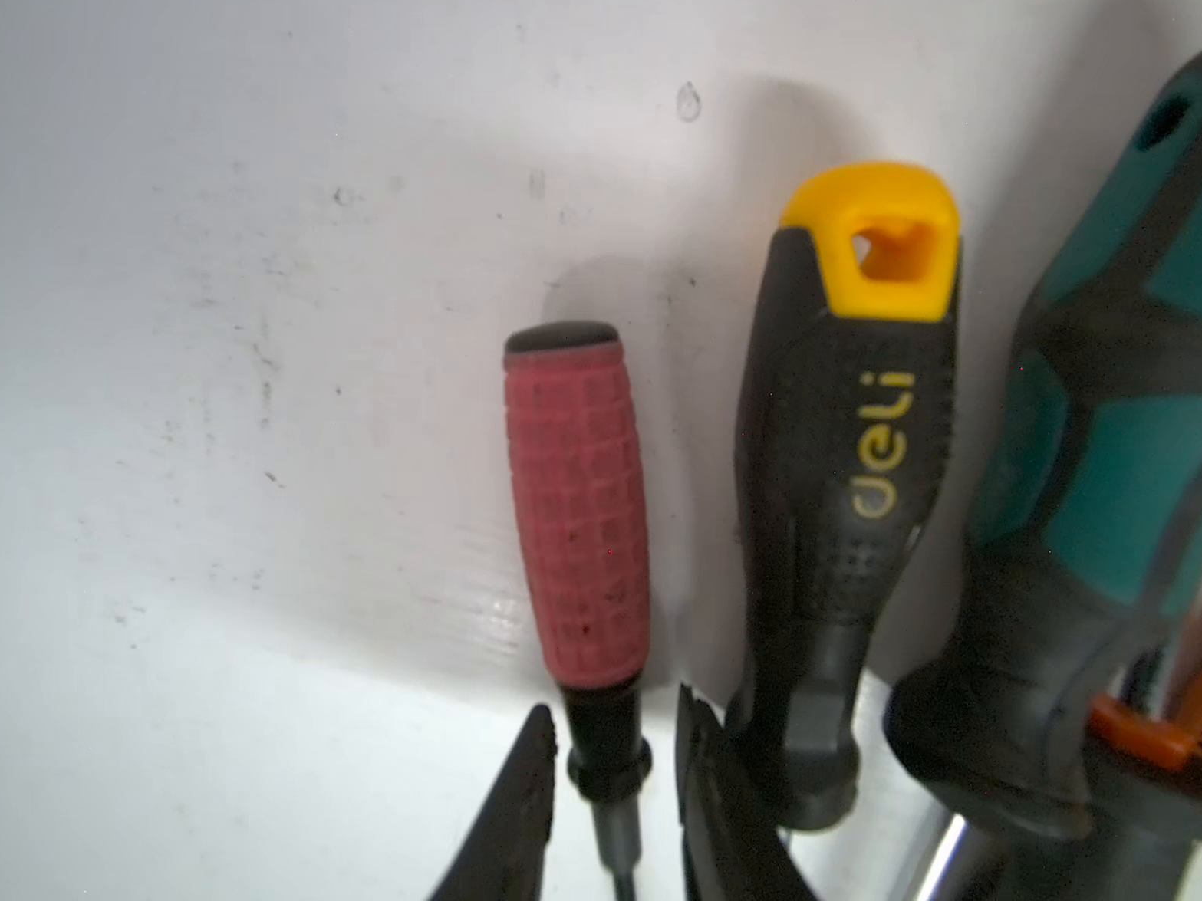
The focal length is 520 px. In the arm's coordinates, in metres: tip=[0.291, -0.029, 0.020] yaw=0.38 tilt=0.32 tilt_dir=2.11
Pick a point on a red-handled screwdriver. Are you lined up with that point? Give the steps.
Red-handled screwdriver: pixel (569, 404)
Where the gripper would land: (615, 723)
Offset right in the image ≈ -0.006 m
Offset up in the image ≈ 0.056 m
Image right, in the arm's axes = (cos(yaw), sin(yaw)) = (cos(0.38), sin(0.38)) = (0.929, 0.371)
Image up, in the arm's axes = (-sin(yaw), cos(yaw)) = (-0.371, 0.929)
Move = offset right × image right + offset up × image up = -0.006 × (0.929, 0.371) + 0.056 × (-0.371, 0.929) = (-0.026, 0.050) m
Goal = tip + move = (0.291, -0.029) + (-0.026, 0.050) = (0.265, 0.021) m
Length of the move = √((-0.026)² + 0.050²) = 0.056 m
Lined up (within 0.02 m)? 0.056 ≥ 0.02, so no
